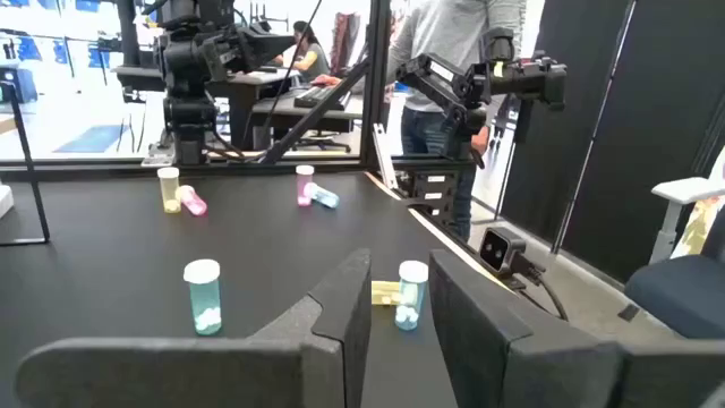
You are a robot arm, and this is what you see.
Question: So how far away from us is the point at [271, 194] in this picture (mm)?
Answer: 635 mm from the camera.

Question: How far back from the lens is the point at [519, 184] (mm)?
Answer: I'd say 2553 mm.

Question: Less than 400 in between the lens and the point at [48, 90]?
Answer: Yes.

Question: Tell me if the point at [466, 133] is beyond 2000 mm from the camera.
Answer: No.

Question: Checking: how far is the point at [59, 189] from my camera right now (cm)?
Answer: About 57 cm from the camera.

